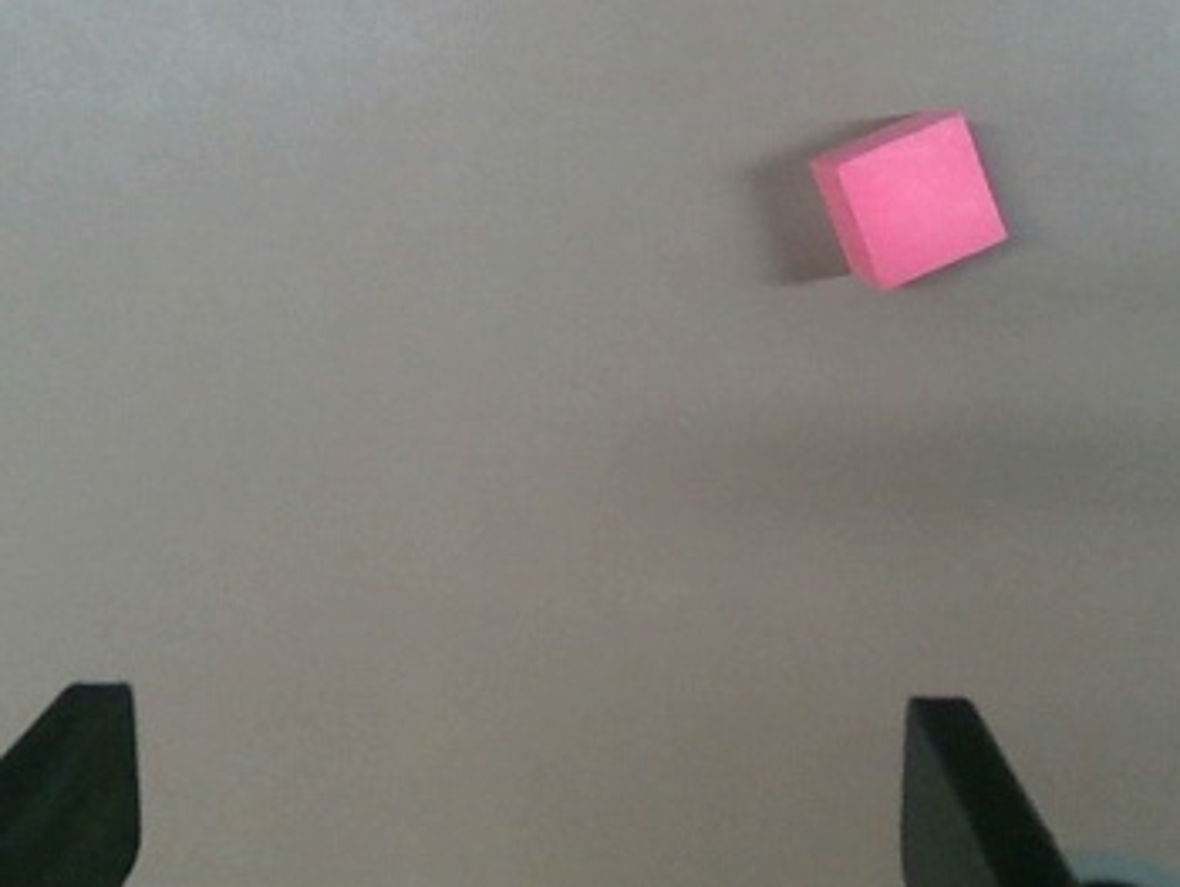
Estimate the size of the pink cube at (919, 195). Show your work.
Actual size ≈ 6.6 cm
Opposite edges: (837, 228), (981, 171)
Size in pixels = √((981 − 837)² + (228 − 171)²) = 155 px
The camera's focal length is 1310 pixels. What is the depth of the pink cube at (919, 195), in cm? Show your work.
Distance from the camera = focal length × actual size ÷ size in pixels = 1310 × 6.6 ÷ 155 = 55.8 cm
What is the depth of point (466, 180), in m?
0.618
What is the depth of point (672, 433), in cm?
63.6
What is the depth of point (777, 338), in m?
0.632
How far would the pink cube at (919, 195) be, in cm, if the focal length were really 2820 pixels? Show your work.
Distance from the camera = focal length × actual size ÷ size in pixels = 2820 × 6.6 ÷ 155 = 120.1 cm
